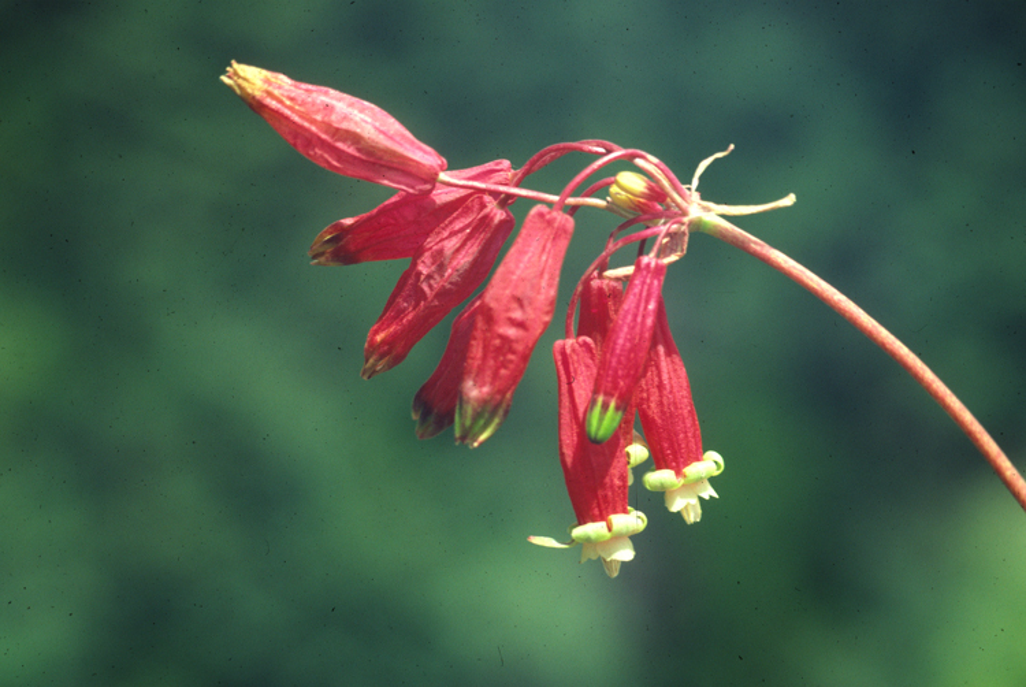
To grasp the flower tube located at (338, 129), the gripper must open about 8 mm.
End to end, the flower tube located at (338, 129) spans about 26 mm.
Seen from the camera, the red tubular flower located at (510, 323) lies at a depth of 110 mm.
